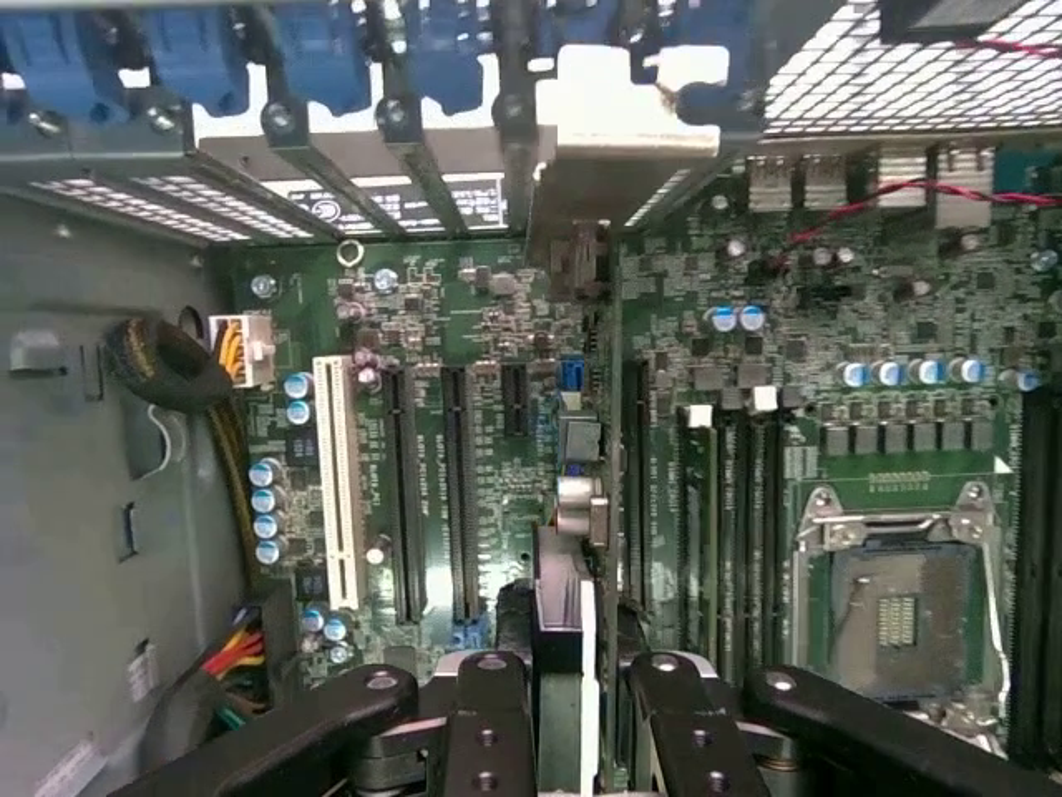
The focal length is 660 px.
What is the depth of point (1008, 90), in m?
0.154
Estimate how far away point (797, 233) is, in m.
0.221
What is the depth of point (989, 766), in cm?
7.9
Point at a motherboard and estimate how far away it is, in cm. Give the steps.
Position in the image: (813, 410)
Edge pixels: (245, 401), (1021, 462)
Span in the image = sqrt((1021 - 245)^2 + (462 - 401)^2) = 778 px
Real span ≈ 27.6 cm
Distance = focal length * real span / span in the image = 660 * 27.6 / 778 = 23.4 cm
